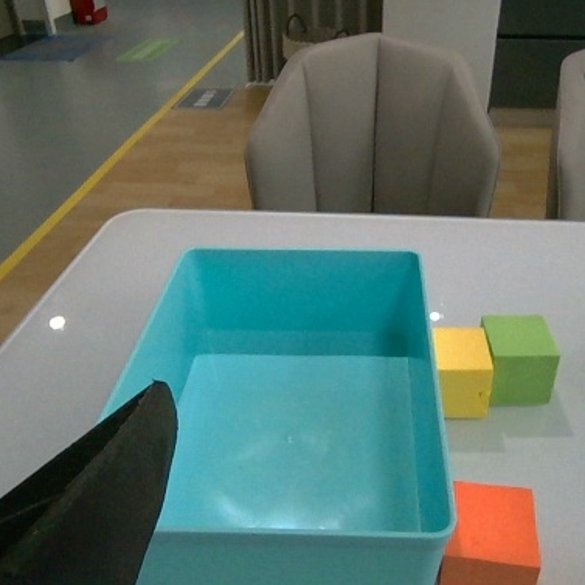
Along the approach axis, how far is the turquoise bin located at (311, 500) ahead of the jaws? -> 25.5cm
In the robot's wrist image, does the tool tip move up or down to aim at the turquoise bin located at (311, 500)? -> down
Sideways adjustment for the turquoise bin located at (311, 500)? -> 4.7cm left
